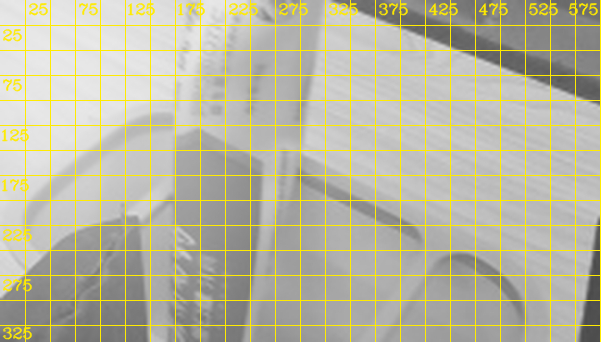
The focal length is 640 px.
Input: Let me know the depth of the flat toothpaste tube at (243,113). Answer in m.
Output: around 0.17m
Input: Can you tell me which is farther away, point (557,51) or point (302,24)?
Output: point (557,51)
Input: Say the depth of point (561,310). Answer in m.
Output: around 0.29m
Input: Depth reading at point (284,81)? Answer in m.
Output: around 0.17m
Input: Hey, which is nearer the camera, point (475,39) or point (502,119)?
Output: point (502,119)
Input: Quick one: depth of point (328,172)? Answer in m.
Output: around 0.20m
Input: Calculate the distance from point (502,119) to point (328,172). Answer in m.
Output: around 0.21m
